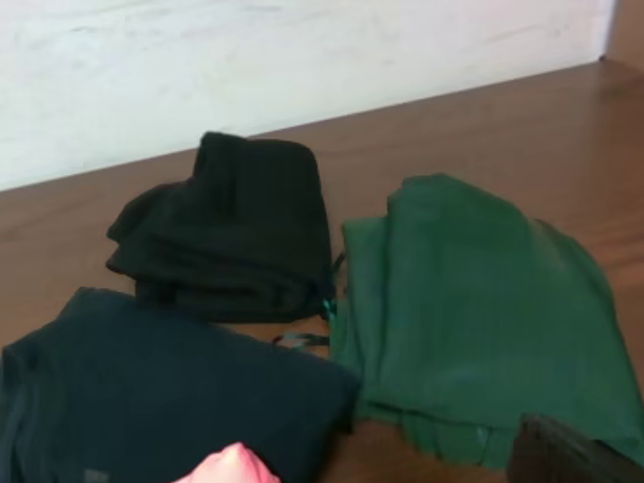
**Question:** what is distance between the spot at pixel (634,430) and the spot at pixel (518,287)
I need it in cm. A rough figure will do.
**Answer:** 8 centimeters.

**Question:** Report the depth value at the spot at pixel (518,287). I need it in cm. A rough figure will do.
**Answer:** 29 centimeters.

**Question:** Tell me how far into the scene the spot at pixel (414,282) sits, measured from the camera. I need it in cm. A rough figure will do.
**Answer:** 29 centimeters.

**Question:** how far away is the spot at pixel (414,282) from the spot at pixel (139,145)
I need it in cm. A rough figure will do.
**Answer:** 41 centimeters.

